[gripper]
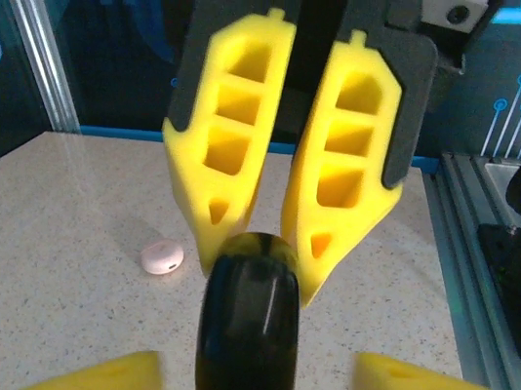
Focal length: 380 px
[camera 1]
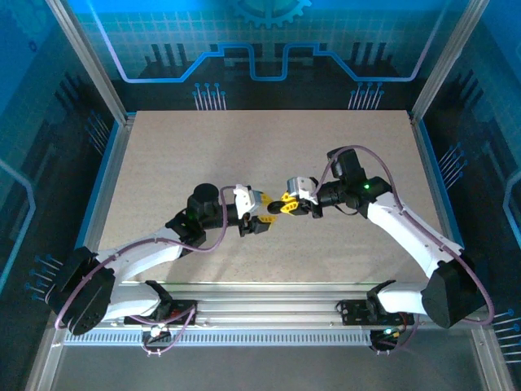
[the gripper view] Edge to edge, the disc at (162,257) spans 46 millimetres.
